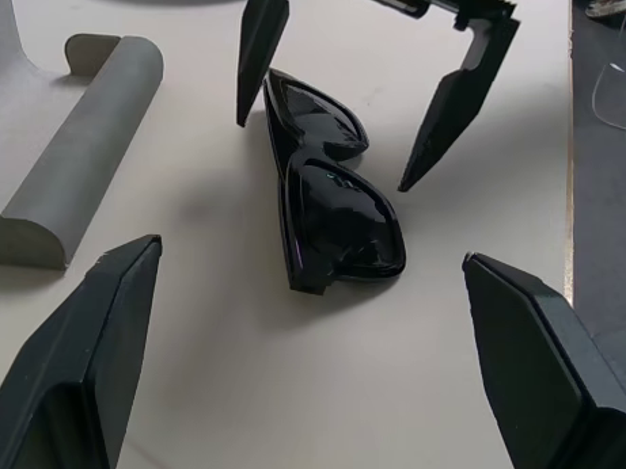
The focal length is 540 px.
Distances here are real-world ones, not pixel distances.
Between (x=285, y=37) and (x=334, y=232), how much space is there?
8.08 inches

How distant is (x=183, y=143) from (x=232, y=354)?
0.430 ft

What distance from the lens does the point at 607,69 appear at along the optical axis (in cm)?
182.1

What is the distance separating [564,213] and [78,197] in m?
0.222

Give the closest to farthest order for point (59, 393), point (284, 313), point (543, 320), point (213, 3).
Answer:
point (59, 393) < point (543, 320) < point (284, 313) < point (213, 3)

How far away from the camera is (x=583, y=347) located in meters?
0.090

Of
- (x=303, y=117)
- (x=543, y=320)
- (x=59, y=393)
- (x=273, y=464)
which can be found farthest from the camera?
(x=303, y=117)

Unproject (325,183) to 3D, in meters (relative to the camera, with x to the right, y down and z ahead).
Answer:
(0.005, -0.022, 0.237)

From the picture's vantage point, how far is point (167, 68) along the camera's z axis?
331mm

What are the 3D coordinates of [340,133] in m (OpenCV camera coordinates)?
(0.013, -0.051, 0.271)

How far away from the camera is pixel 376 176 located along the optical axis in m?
0.272

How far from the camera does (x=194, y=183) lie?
25.6 cm

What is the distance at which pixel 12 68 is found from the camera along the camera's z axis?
11.74 inches

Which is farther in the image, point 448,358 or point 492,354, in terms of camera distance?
point 448,358

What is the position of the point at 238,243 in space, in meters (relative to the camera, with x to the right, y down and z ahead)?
(-0.033, 0.004, 0.231)

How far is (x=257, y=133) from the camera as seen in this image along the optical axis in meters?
0.289

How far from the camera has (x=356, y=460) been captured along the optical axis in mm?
171

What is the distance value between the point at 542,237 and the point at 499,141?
0.073 m

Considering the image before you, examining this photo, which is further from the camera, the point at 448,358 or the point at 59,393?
the point at 448,358

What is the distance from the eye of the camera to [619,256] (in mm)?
1239

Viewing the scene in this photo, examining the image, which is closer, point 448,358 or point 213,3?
point 448,358

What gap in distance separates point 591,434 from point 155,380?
0.460 ft

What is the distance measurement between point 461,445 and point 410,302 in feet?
0.190
